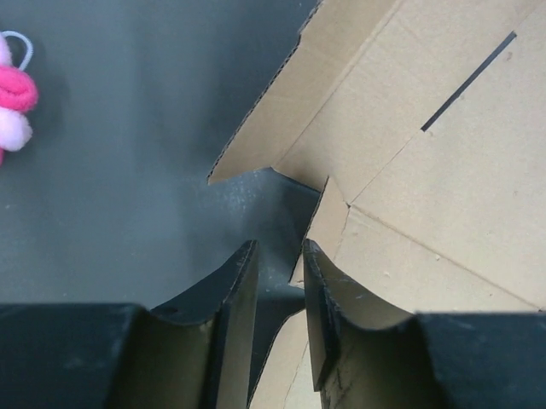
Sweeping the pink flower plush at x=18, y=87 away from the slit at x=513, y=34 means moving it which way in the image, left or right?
left
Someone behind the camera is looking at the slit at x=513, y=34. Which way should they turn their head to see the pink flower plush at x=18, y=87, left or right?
left
